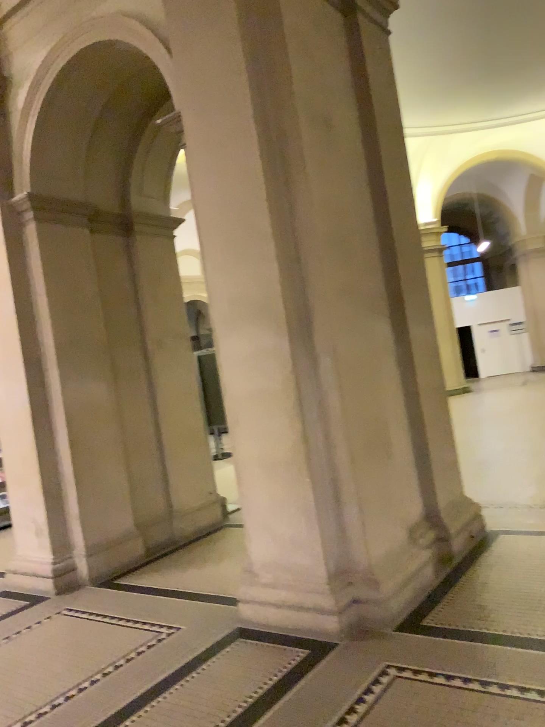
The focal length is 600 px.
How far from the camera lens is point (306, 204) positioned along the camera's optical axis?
3.48 meters

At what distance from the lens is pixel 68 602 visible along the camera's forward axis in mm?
4469

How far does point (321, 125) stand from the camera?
12.2 ft

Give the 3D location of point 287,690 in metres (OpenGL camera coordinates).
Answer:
(0.07, -1.56, -2.81)

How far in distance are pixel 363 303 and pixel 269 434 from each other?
1015 millimetres

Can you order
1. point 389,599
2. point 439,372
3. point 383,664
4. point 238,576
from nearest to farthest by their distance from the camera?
1. point 383,664
2. point 389,599
3. point 238,576
4. point 439,372

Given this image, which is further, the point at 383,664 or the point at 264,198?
the point at 264,198

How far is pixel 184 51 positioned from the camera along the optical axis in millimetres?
3666

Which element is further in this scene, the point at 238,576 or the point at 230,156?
the point at 238,576

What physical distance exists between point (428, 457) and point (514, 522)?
923mm

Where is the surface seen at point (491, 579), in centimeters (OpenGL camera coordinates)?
(135, -137, -369)

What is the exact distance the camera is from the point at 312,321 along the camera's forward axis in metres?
3.46

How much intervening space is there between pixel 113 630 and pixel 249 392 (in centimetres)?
178

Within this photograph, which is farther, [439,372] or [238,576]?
[439,372]

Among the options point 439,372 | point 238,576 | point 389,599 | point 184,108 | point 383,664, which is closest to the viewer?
point 383,664

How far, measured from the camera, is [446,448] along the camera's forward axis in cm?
452

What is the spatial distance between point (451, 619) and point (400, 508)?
2.62 ft

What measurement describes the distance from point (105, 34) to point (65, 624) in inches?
159

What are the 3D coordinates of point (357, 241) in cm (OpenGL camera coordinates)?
(55, 73, -385)

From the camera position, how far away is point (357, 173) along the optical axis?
13.4 ft

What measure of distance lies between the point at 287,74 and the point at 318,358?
164 cm

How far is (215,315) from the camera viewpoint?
368 cm

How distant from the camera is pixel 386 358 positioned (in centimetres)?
407
